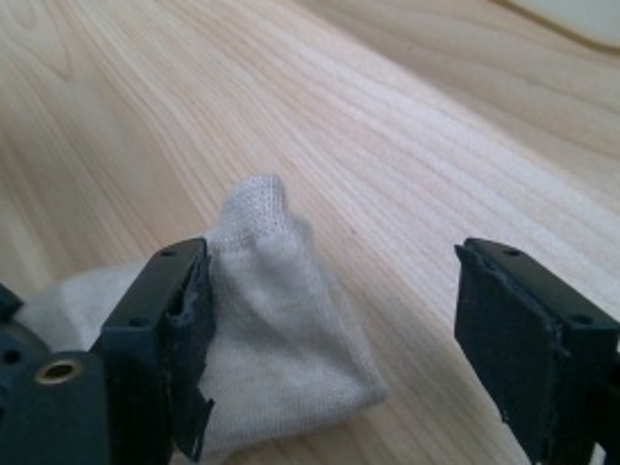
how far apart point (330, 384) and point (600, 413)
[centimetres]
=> 4.0 cm
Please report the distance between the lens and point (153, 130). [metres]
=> 0.173 m
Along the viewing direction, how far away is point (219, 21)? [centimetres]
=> 19.7 cm
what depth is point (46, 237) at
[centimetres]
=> 15.8 cm
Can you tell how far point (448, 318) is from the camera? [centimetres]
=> 12.2 cm
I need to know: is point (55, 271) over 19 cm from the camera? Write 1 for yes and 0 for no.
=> 0
